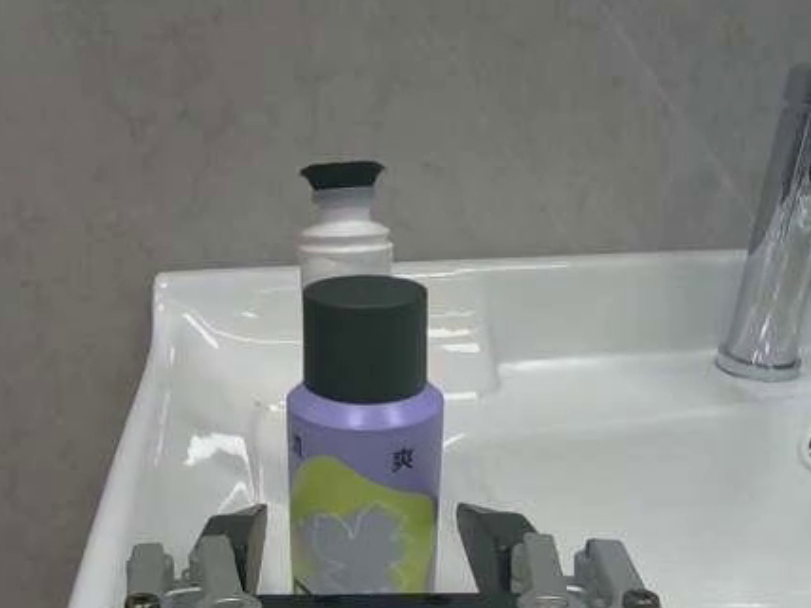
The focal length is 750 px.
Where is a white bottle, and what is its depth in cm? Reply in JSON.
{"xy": [347, 243], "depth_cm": 29.8}
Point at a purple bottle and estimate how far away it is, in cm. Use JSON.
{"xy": [364, 413], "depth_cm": 19.2}
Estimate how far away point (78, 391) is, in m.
0.51
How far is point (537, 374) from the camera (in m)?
0.49
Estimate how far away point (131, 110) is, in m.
0.46
